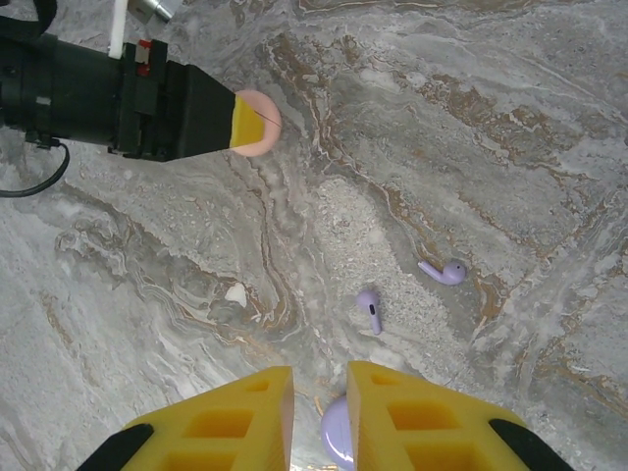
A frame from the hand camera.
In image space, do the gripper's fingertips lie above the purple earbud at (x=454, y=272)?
No.
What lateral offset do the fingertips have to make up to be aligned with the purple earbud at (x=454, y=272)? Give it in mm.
The sideways correction needed to align the end effector with the purple earbud at (x=454, y=272) is 97 mm right.
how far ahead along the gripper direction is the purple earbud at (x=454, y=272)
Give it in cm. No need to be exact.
The approach-axis offset between the TCP and the purple earbud at (x=454, y=272) is 16 cm.
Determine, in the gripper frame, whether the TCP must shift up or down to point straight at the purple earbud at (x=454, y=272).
In the end effector's frame, pointing straight at the purple earbud at (x=454, y=272) requires the gripper to move down.
